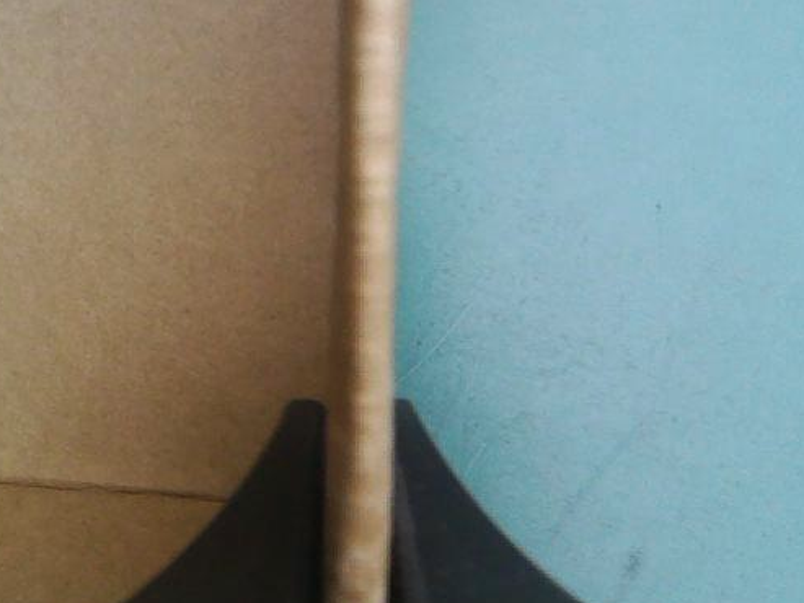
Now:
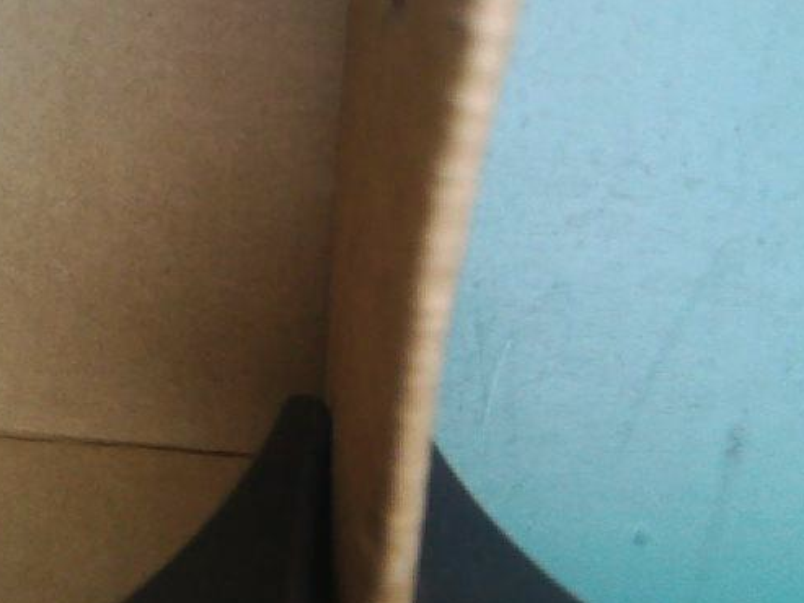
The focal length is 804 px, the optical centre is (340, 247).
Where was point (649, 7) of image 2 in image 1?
[618, 248]
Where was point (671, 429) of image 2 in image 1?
[588, 537]
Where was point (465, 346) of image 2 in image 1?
[453, 437]
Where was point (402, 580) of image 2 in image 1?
moved
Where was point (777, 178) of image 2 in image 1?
[692, 378]
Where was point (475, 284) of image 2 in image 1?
[468, 397]
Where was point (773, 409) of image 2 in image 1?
[667, 544]
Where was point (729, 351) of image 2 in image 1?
[640, 491]
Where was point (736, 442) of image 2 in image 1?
[635, 561]
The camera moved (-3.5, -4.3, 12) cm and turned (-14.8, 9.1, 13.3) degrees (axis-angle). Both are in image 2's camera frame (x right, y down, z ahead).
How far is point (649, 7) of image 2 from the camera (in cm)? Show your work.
Match in image 1: (618, 248)
Lens distortion: small
Without the rotation = (618, 248) rotated by (14.8, -9.1, -13.3) degrees = (459, -9)
Shift in x = 459 - 649 = -190 px
Pixels from centre = 459 - 340 = 119 px
Depth = (focal length × move right - pixels from centre × move ahead) / shift = (804 × (-3.5) - 119 × 12) / (-190) = (-2814 - 1428) / (-190) = -4242 / (-190) = 22.3 cm
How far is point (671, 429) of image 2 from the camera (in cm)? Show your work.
Match in image 1: (588, 537)
Lens distortion: small
Without the rotation = (588, 537) rotated by (14.8, -9.1, -13.3) degrees = (477, 269)
Shift in x = 477 - 671 = -194 px
Pixels from centre = 477 - 340 = 137 px
Depth = (focal length × move right - pixels from centre × move ahead) / shift = (804 × (-3.5) - 137 × 12) / (-194) = (-2814 - 1644) / (-194) = -4458 / (-194) = 23.0 cm
